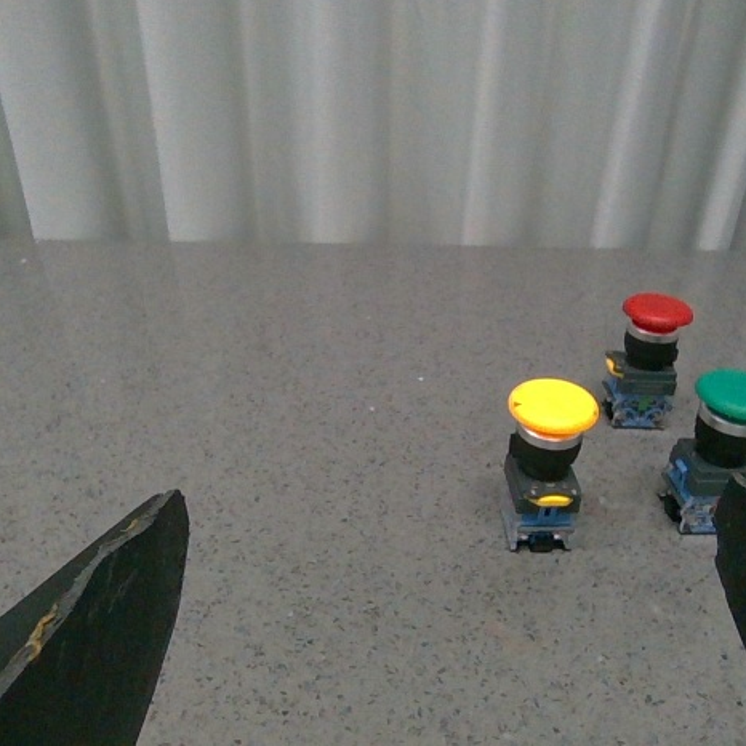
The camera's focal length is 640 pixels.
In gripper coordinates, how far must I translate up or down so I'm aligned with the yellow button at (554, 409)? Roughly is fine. down 81 millimeters
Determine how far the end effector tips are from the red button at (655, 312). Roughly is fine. ~297 millimeters
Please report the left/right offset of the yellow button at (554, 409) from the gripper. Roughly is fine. right 65 millimeters
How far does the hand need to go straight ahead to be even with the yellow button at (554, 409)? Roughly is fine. ~151 millimeters
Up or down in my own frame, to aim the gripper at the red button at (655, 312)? down
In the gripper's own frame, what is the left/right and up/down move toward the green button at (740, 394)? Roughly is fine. right 153 millimeters and down 83 millimeters
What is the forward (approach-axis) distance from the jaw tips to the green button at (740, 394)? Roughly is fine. ~165 millimeters
